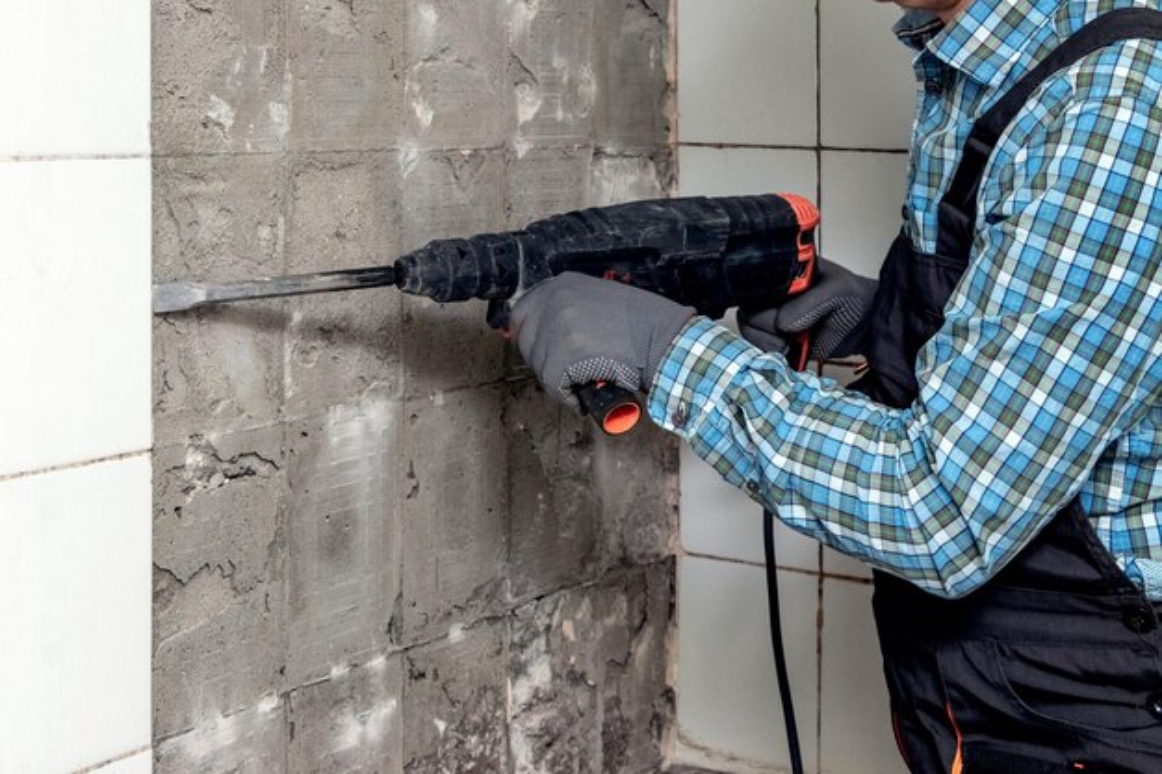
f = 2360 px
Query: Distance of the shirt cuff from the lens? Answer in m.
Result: 1.82 m
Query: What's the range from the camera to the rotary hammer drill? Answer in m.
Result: 1.96 m
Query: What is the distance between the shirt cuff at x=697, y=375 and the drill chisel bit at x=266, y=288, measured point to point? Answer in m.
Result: 0.41 m
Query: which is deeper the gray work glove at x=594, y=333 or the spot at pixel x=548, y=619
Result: The spot at pixel x=548, y=619
